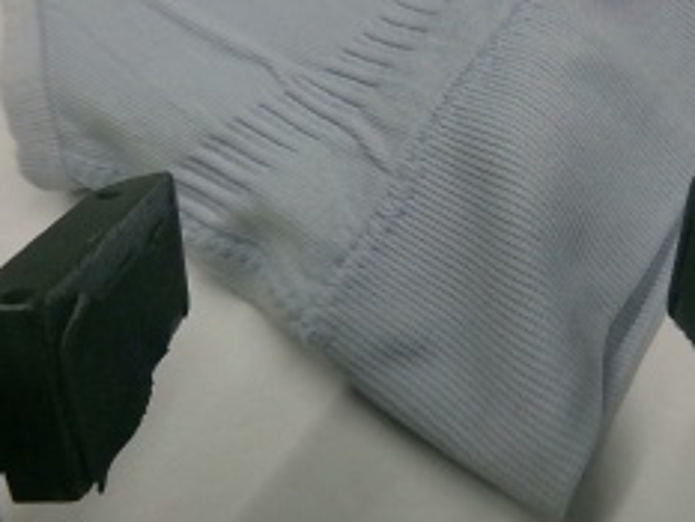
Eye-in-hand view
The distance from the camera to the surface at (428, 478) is 0.12m.
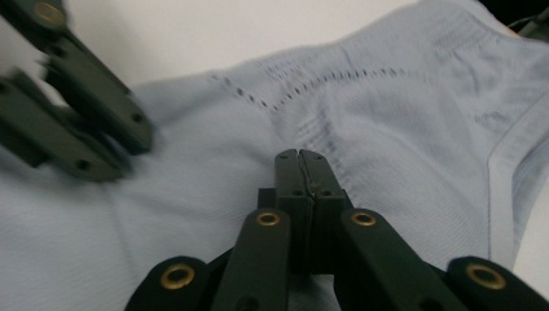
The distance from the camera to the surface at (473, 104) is 0.17m.
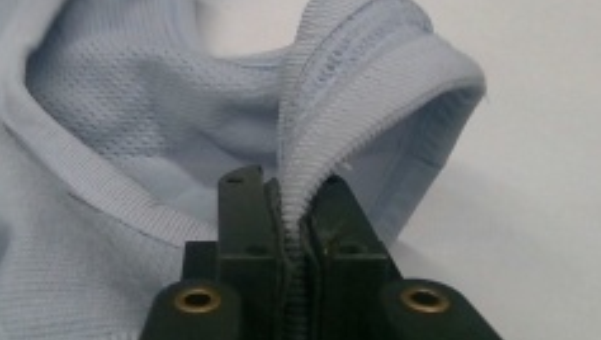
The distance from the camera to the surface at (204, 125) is 0.18m.
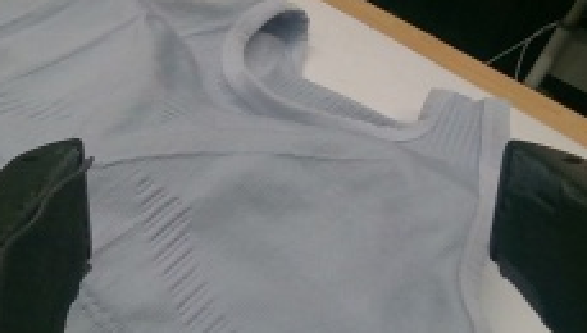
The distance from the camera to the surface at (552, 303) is 0.09m.
